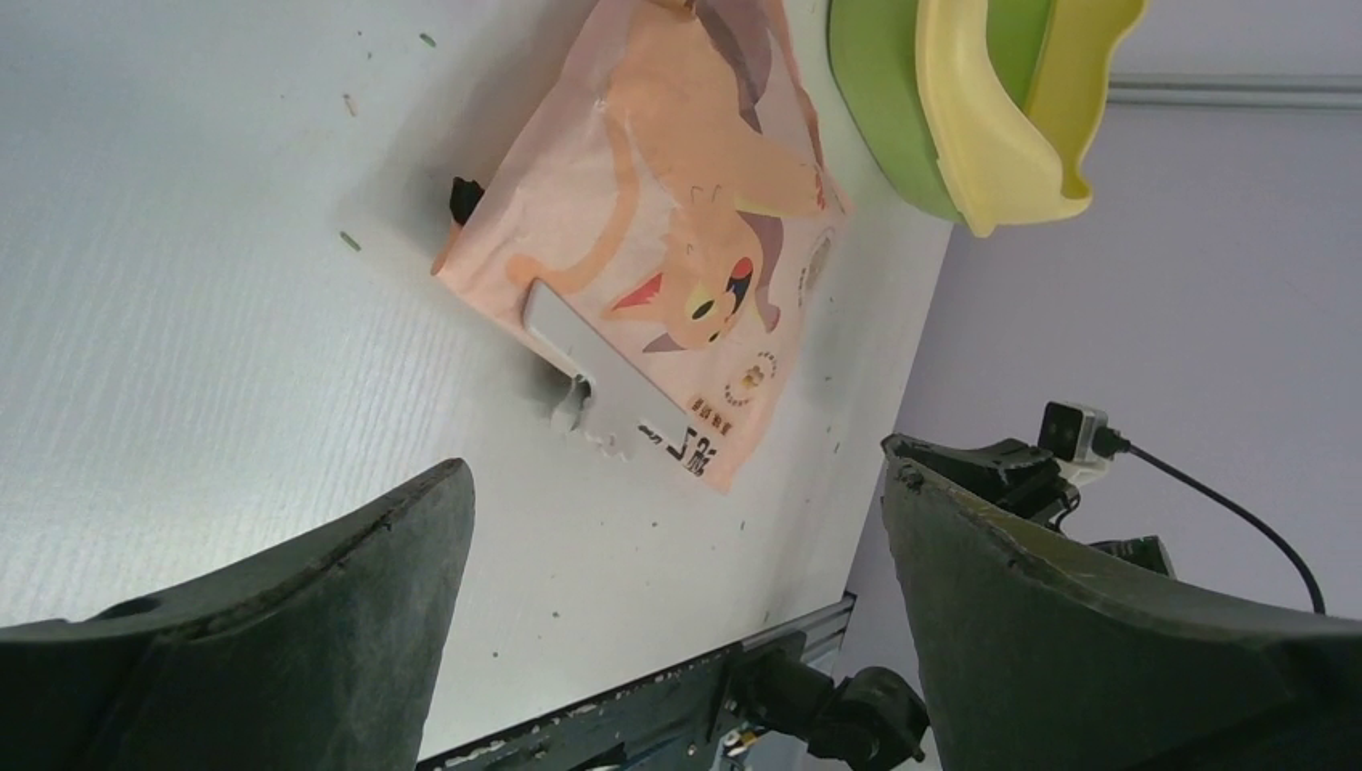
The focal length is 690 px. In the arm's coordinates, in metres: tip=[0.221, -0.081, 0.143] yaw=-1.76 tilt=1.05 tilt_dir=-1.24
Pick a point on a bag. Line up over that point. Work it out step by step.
Bag: at (659, 204)
Spot straight below the gripper: (321, 346)
Offset right in the image ~ 0.135 m
Offset up in the image ~ 0.028 m
Image right, in the arm's axes = (cos(yaw), sin(yaw)) = (cos(-1.76), sin(-1.76)) = (-0.188, -0.982)
Image up, in the arm's axes = (-sin(yaw), cos(yaw)) = (0.982, -0.188)
Move = offset right * image right + offset up * image up = 0.135 * (-0.188, -0.982) + 0.028 * (0.982, -0.188) = (0.002, -0.138) m
Target = tip + move = (0.221, -0.081) + (0.002, -0.138) = (0.223, -0.219) m
Length of the move = sqrt(0.002**2 + (-0.138)**2) = 0.138 m
Lined up to begin with (within 0.02 m)? 0.138 >= 0.02, so no
